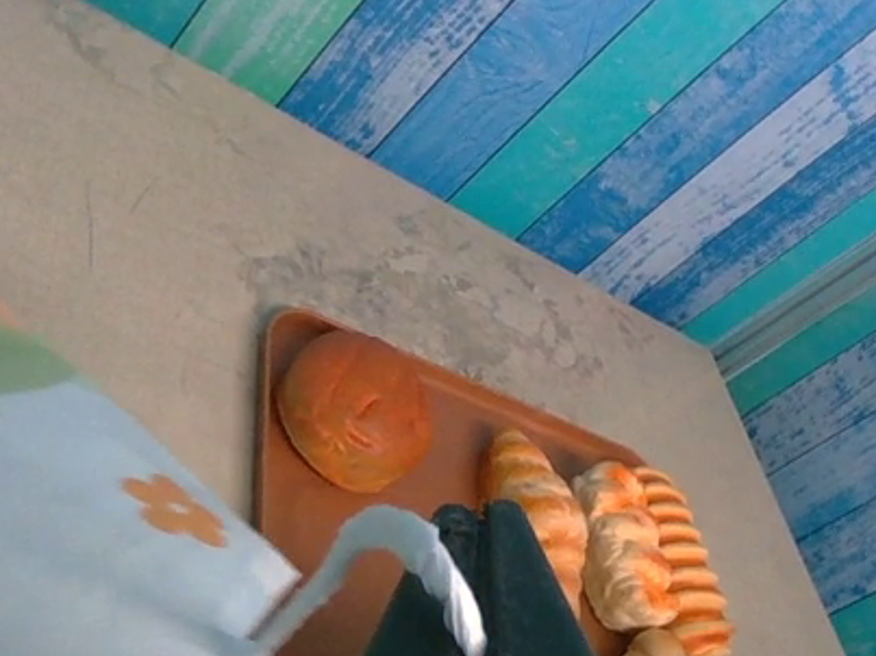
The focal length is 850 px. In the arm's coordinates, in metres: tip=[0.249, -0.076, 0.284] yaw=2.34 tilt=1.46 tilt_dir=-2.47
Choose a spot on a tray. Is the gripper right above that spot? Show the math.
Tray: pixel (301, 511)
Going straight down, the gripper lands: below the image
Error right in the image ≈ 0.117 m
Error up in the image ≈ 0.220 m
Image right, in the arm's axes = (cos(yaw), sin(yaw)) = (cos(2.34), sin(2.34)) = (-0.696, 0.718)
Image up, in the arm's axes = (-sin(yaw), cos(yaw)) = (-0.718, -0.696)
Move = error right × image right + error up × image up = 0.117 × (-0.696, 0.718) + 0.220 × (-0.718, -0.696) = (-0.239, -0.069) m
Goal = tip + move = (0.249, -0.076) + (-0.239, -0.069) = (0.010, -0.145) m
Distance to move = √((-0.239)² + (-0.069)²) = 0.249 m
Lined up (within 0.02 m)? 0.249 ≥ 0.02, so no
